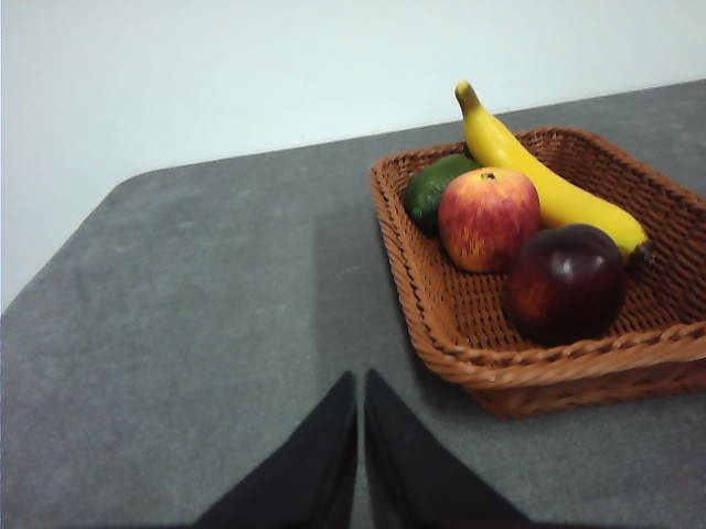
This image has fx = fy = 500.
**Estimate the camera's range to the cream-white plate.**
This image doesn't seem to have a cream-white plate in it.

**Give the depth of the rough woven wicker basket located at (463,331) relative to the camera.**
12.5 inches

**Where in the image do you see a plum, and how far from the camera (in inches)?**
(566,282), 10.5 inches

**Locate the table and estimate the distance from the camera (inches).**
(200,320), 15.2 inches

